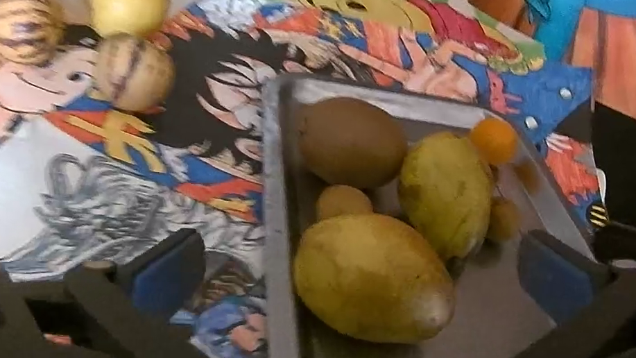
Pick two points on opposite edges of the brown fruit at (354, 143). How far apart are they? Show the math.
Real size: about 6.2 cm
Edge pixels: (298, 134), (406, 153)
Apparent size = sqrt((406 - 298)^2 + (153 - 134)^2) = 110 px
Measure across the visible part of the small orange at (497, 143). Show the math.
Real size: about 3.7 cm
Edge pixels: (483, 120), (510, 162)
Apparent size = sqrt((510 - 483)^2 + (162 - 120)^2) = 50 px
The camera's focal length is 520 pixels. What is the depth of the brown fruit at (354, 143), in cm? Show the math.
Distance = focal length * real size / apparent size = 520 * 6.2 / 110 = 29.3 cm
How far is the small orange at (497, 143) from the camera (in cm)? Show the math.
Distance = focal length * real size / apparent size = 520 * 3.7 / 50 = 38.5 cm
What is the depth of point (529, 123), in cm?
42.5
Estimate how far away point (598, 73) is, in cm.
86.6
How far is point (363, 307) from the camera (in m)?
0.193
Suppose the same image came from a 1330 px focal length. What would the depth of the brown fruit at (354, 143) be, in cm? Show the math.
Distance = focal length * real size / apparent size = 1330 * 6.2 / 110 = 75.0 cm
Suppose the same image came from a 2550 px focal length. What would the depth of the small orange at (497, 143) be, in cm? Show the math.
Distance = focal length * real size / apparent size = 2550 * 3.7 / 50 = 188.7 cm
